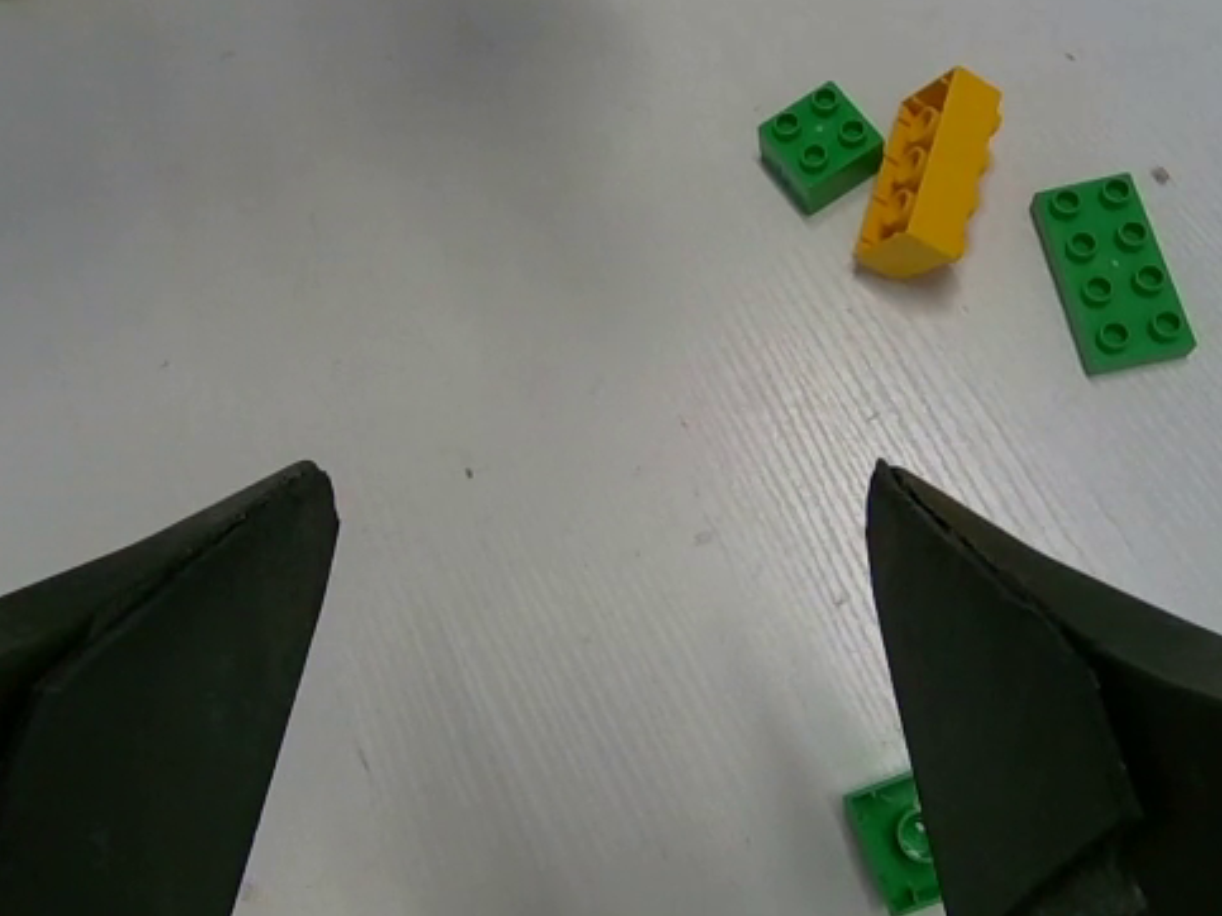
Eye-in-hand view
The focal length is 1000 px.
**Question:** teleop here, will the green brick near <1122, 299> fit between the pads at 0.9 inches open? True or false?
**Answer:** False.

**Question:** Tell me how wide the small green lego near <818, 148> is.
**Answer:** About 1.4 inches.

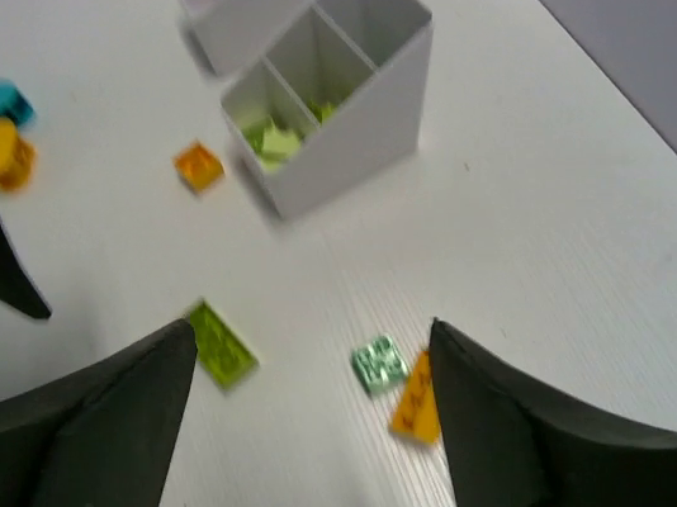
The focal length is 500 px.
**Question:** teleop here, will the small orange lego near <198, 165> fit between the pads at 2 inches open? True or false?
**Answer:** True.

